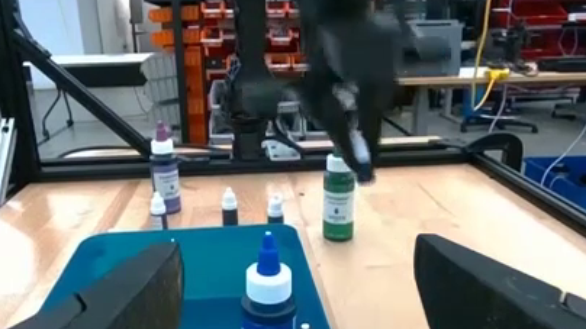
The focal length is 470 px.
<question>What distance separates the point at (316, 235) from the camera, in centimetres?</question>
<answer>About 55.6cm from the camera.</answer>
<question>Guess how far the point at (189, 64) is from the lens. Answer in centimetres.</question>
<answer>The point at (189, 64) sits about 247.3cm away.</answer>
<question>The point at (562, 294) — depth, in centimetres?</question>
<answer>It's about 7.8cm away.</answer>
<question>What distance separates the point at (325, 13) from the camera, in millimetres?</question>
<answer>Somewhere near 386mm.</answer>
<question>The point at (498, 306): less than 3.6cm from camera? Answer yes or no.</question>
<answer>No.</answer>
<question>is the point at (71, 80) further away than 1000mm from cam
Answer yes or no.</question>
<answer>No.</answer>
